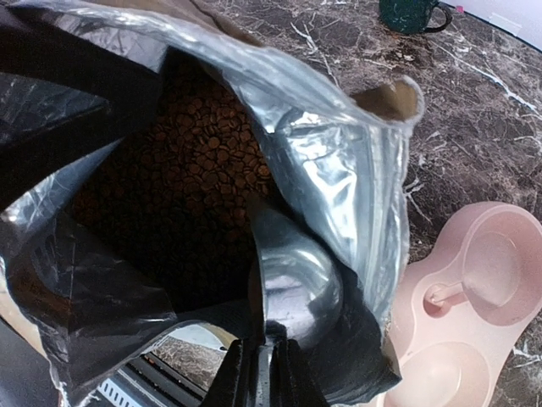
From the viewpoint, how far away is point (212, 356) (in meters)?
0.319

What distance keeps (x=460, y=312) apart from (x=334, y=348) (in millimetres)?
216

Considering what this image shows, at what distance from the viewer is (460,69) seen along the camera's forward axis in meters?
0.329

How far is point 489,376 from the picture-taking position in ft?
0.656

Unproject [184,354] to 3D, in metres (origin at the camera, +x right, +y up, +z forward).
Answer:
(-0.100, -0.192, 0.327)

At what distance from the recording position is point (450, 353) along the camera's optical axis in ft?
0.775

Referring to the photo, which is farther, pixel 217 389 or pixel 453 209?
pixel 453 209

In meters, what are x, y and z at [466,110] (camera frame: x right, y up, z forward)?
(0.277, 0.127, 0.316)

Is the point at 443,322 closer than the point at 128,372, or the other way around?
the point at 443,322

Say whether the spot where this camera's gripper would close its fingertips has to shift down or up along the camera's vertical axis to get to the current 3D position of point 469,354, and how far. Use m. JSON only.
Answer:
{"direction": "down", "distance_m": 0.105}

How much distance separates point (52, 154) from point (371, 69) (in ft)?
1.325

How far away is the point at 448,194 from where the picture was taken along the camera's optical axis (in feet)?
0.988

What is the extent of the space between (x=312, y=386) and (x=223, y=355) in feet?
0.971

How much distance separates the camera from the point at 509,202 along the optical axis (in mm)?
278

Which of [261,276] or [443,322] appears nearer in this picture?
[261,276]

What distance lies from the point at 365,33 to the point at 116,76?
0.435m

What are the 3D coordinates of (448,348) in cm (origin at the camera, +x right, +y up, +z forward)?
(19.0, -14.8, 23.1)

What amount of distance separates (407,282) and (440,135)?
0.194 metres

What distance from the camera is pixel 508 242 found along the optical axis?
0.258m

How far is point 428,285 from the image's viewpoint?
9.48 inches

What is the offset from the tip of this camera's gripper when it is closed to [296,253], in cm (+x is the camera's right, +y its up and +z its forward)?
(1.2, 3.3, 1.3)

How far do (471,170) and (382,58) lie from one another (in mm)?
200

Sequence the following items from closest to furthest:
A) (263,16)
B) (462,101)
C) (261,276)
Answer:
1. (261,276)
2. (462,101)
3. (263,16)

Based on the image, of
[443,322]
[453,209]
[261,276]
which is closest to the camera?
[261,276]

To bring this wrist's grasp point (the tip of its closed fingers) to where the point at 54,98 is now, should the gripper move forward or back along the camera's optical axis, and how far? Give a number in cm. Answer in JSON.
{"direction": "back", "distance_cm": 3.6}

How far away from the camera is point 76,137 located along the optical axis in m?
0.065

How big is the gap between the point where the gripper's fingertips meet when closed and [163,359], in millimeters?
311
